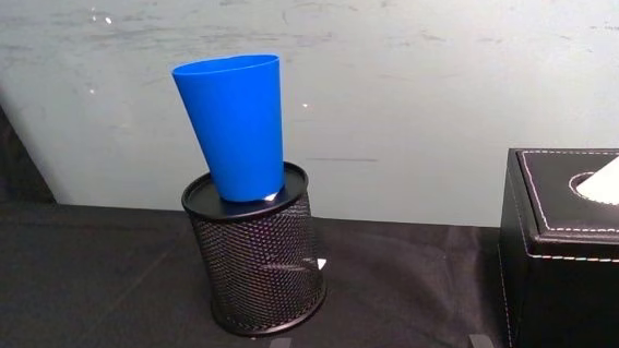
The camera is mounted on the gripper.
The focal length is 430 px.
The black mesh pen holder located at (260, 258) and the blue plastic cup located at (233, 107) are 9 cm apart.
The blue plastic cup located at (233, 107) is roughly 5 cm across.
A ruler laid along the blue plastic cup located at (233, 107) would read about 9 cm.
